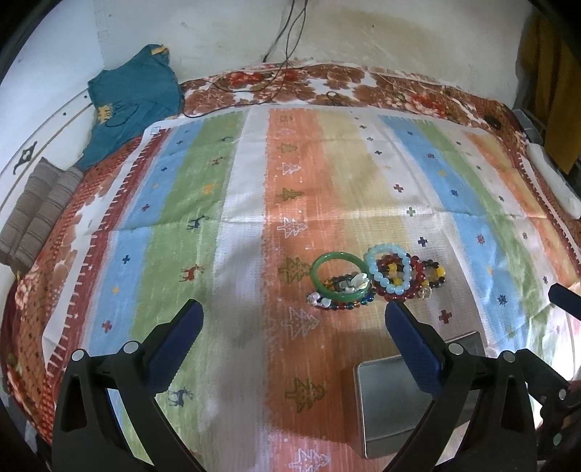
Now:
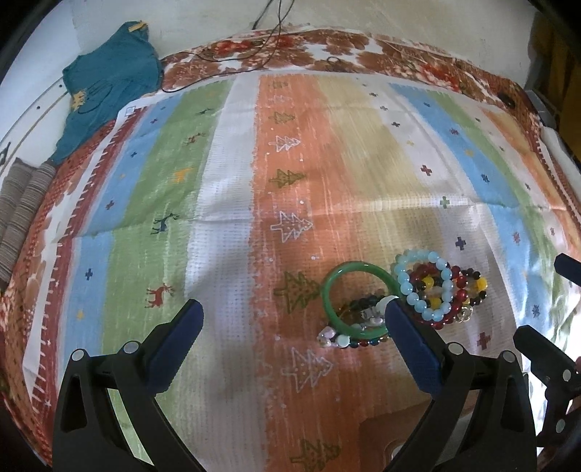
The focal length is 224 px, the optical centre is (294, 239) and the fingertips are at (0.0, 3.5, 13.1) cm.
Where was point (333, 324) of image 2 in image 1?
[319, 291]
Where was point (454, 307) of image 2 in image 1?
[414, 286]
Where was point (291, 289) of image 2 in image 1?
[290, 268]
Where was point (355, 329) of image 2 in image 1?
[335, 295]
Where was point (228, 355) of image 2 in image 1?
[243, 312]
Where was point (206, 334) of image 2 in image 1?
[228, 296]
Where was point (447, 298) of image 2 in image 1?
[407, 279]
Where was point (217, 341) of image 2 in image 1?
[236, 302]
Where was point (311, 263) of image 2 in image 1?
[305, 251]
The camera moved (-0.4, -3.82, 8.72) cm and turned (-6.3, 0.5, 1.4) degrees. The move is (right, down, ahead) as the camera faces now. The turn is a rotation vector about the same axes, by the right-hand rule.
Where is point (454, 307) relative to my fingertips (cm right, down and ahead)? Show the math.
Same point in image 1: (414, 286)
Lens distortion: too large to triangulate
Estimated depth: about 16.7 cm
Right of the camera: about 15.4 cm
Down from the camera: about 6.5 cm
Offset = (right, down, depth) - fingertips = (15.4, 6.5, 16.7) - (0.0, 3.5, 13.1) = (15.4, 3.0, 3.6) cm
Between the fingers? no
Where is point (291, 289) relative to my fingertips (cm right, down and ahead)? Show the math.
Same point in image 1: (290, 268)
Lens distortion: small
Without the rotation = (290, 268) rotated by (6.3, -0.5, -1.4) degrees = (288, 243)
Shift in y = 243 - 289 = -46 px
Pixels from centre = 243 - 239 = 4 px
Depth = (focal length * move down - pixels from centre * move ahead) / shift = (224 * (-3.82) - 4 * 8.72) / (-46) = (-855.68 - 34.88) / (-46) = -890.56 / (-46) = 19.4 cm
Right of the camera = (x - centre x) * depth / focal length = (291 - 294) * 19.4 / 224 = -0.3 cm
Down from the camera = (y - centre y) * depth / focal length = (289 - 239) * 19.4 / 224 = 4.3 cm
Offset = (right, down, depth) - fingertips = (-0.3, 4.3, 19.4) - (0.0, 3.5, 13.1) = (-0.3, 0.8, 6.3) cm
Between the fingers? no
